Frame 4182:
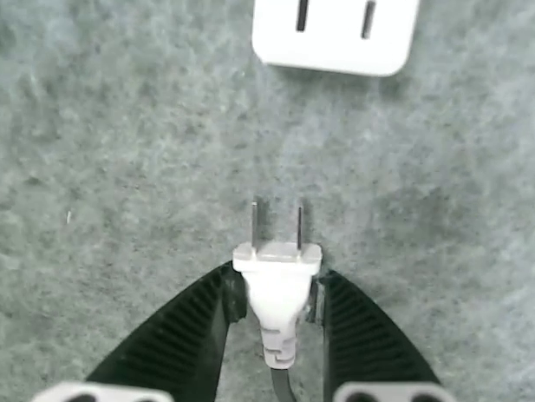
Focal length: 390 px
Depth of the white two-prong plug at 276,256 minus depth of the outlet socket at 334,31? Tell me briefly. 3.8 cm more distance.
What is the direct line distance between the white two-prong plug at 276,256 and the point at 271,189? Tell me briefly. The distance is about 1.9 cm.
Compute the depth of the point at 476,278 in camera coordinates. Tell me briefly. Around 11.6 cm.
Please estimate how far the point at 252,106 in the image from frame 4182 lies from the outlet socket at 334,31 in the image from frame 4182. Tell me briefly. Roughly 3.2 cm.
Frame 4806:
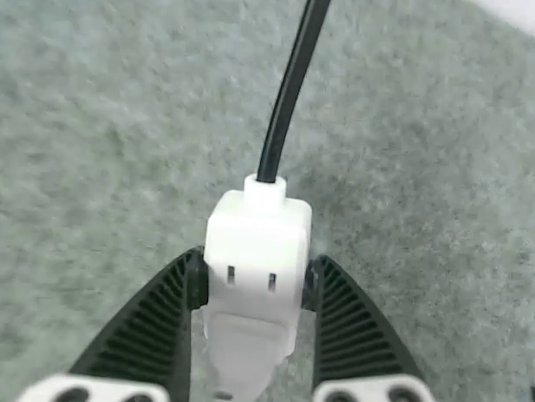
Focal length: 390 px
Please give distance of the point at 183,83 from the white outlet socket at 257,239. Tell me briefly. Estimated: 10.7 cm.
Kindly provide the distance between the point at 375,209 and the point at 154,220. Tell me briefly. About 10.7 cm, straight-line.
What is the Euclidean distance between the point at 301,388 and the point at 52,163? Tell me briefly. Just about 14.8 cm.
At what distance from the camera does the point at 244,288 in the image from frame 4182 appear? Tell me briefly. Its depth is about 11.4 cm.
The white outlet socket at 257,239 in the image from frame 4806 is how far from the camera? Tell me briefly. 11.8 cm or so.
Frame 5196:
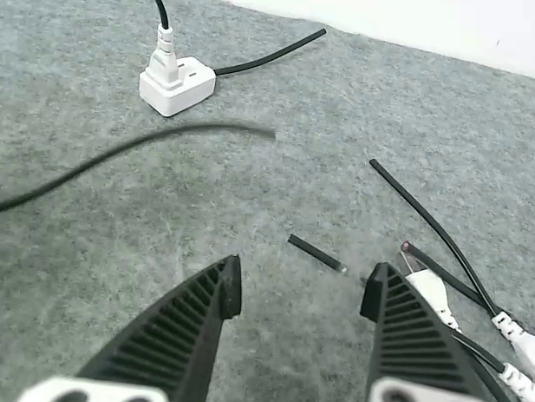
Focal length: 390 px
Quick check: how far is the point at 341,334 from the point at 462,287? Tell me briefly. Estimated: 7.8 cm.
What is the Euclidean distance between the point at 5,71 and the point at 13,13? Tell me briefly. I get 6.8 cm.
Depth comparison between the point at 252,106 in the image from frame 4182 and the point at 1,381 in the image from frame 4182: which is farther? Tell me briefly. The point at 1,381 in the image from frame 4182 is more distant.
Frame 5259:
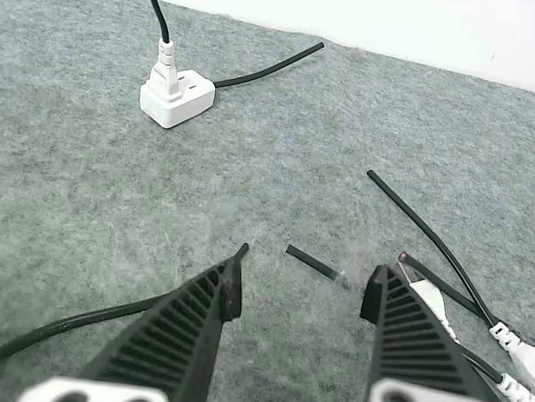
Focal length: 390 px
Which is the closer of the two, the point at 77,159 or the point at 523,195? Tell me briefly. The point at 77,159 is closer.
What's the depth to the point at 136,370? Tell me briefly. Maybe 8.2 cm.
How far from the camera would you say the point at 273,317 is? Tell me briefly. Depth: 19.4 cm.
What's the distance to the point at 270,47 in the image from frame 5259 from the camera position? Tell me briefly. It's about 34.1 cm away.
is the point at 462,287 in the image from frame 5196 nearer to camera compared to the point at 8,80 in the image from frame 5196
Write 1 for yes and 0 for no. 1
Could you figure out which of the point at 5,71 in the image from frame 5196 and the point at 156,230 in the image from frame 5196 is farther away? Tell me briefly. The more distant is the point at 5,71 in the image from frame 5196.
